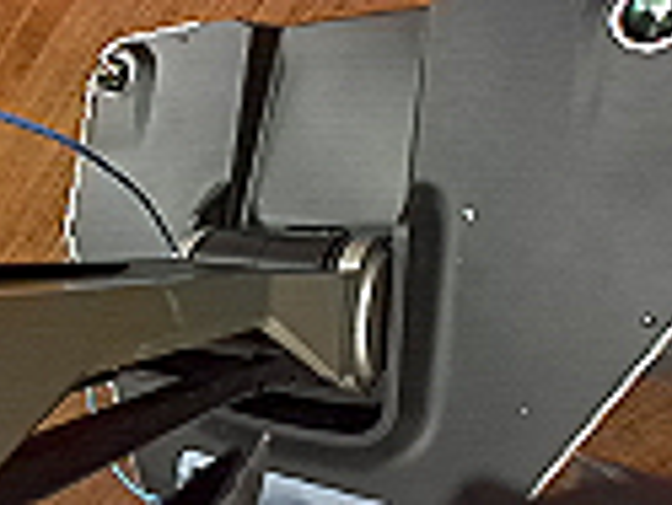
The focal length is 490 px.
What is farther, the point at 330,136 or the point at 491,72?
the point at 330,136

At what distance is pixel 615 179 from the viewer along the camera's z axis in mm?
370

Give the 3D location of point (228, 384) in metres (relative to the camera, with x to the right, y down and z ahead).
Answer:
(-0.059, 0.073, 0.270)

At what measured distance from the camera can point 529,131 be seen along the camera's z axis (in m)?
0.395

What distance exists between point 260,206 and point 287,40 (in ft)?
0.629

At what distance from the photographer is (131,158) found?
1.835 ft

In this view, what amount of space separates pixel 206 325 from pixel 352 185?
278mm

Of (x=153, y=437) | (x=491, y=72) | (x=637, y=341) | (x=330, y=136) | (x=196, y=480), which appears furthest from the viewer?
(x=330, y=136)

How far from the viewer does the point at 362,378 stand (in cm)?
35.3

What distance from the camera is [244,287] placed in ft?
0.856

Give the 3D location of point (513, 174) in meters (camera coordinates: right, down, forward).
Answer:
(0.145, -0.064, 0.395)

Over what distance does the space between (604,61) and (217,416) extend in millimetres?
447

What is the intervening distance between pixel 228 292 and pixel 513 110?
0.289 meters

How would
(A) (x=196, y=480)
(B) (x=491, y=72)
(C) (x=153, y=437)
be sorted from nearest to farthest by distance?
1. (A) (x=196, y=480)
2. (C) (x=153, y=437)
3. (B) (x=491, y=72)

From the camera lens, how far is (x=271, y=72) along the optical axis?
0.540m

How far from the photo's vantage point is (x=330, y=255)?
1.148 ft

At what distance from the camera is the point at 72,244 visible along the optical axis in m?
0.581

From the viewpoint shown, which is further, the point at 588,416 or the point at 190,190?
the point at 190,190

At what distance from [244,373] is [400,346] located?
0.140 metres

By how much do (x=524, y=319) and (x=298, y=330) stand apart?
0.187m

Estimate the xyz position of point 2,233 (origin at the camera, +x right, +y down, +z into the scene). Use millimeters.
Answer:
(-707, -40, 1040)

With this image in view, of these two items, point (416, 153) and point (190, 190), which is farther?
point (190, 190)

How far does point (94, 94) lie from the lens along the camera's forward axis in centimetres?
58.7
